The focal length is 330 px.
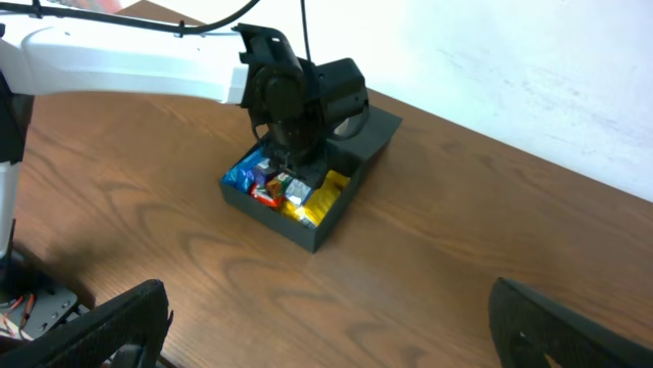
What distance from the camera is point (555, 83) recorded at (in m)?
0.67

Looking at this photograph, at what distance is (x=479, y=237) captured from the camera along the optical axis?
639 millimetres

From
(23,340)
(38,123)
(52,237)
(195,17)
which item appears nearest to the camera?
(23,340)

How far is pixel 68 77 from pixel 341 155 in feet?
1.49

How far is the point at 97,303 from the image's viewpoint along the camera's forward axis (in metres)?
0.52

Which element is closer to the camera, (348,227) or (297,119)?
(297,119)

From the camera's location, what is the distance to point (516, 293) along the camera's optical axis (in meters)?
0.08

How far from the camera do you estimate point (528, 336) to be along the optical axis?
0.243 ft

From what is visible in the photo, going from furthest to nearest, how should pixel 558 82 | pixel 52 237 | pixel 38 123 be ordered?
pixel 38 123
pixel 558 82
pixel 52 237

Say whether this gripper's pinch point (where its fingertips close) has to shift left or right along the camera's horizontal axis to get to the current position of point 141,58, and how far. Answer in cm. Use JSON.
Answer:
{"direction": "left", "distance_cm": 14.7}

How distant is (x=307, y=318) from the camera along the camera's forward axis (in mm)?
529

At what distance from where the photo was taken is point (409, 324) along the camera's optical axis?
53.5 cm

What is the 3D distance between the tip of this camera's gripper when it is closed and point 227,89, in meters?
0.26

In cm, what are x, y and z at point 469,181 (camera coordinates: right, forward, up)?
(31.9, 71.8, 0.2)

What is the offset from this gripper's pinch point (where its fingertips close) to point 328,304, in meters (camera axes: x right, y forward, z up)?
(0.008, 0.450, -0.166)

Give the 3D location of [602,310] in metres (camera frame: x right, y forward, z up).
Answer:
(0.488, 0.573, -0.223)

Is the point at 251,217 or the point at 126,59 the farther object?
the point at 251,217

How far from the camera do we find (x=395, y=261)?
1.960 feet

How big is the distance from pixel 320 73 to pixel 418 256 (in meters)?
0.39

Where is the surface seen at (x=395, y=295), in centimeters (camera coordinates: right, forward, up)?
(12.2, 56.0, -19.2)

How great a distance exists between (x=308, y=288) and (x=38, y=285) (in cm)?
41.4

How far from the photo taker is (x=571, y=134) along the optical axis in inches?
28.22

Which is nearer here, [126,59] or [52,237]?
[126,59]

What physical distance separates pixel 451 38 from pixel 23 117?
28.51 inches

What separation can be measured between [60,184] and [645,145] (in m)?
1.17

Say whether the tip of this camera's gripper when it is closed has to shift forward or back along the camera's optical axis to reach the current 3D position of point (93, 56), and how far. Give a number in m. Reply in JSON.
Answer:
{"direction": "forward", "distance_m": 0.156}

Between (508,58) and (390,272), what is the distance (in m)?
0.50
